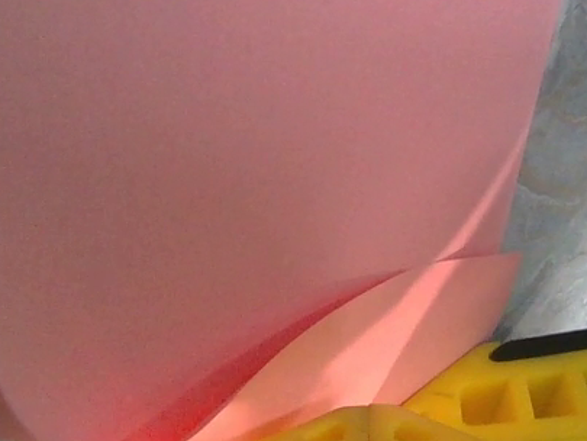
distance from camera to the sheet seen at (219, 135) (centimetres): 6.6
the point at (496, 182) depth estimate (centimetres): 11.3
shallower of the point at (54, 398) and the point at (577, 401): point at (54, 398)
